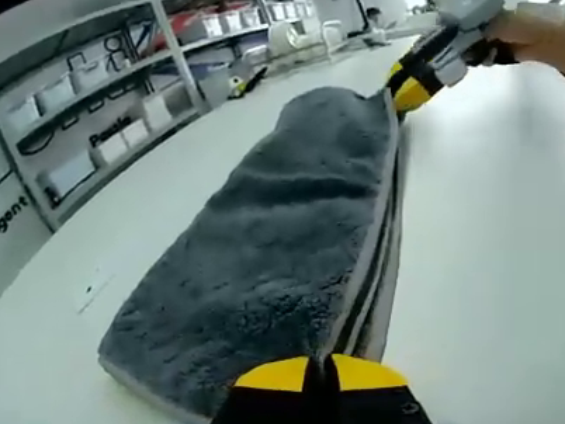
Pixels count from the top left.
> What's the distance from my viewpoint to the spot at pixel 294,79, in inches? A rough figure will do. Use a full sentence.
From where the picture was taken, the spot at pixel 294,79 is about 41 inches away.
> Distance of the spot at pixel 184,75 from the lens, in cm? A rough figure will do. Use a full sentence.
The z-distance from the camera to the spot at pixel 184,75 is 221 centimetres.
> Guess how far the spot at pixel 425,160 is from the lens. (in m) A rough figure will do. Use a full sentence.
The spot at pixel 425,160 sits 0.25 metres from the camera.
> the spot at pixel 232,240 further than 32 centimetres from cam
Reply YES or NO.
NO
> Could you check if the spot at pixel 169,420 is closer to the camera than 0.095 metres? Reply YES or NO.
NO
